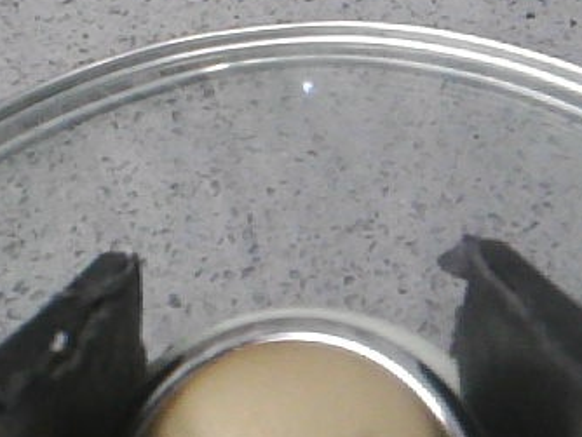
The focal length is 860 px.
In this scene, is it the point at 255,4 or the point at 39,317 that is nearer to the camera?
the point at 39,317

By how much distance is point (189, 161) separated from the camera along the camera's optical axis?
0.208 meters

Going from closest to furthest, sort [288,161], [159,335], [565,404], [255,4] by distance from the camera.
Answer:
[565,404] → [159,335] → [288,161] → [255,4]

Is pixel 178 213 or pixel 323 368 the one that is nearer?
pixel 323 368

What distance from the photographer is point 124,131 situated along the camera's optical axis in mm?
213

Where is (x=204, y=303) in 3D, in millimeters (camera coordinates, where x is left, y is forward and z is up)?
(18, 188, -18)

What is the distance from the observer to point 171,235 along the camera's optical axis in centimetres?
19.7

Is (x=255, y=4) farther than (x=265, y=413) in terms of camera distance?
Yes

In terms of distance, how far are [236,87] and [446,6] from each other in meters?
0.064

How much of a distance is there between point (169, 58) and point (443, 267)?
0.090 meters

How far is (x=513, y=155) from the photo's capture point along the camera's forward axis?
205 millimetres

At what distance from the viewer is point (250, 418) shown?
9.7cm

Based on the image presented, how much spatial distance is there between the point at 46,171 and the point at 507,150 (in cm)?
11.1

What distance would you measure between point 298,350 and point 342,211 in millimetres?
100

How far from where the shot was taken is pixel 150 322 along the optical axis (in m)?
0.187

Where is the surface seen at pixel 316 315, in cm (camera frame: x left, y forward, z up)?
(-0.3, 11.5, -1.3)

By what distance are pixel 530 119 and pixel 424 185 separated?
0.110 feet

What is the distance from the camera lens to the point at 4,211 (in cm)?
20.2

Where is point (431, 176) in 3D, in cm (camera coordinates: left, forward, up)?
(-3.3, 20.3, 1.0)

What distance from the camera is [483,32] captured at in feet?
0.741

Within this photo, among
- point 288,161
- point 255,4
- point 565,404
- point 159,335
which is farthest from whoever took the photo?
point 255,4

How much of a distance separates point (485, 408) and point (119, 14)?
0.167 meters

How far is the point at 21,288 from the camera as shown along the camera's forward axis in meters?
0.191
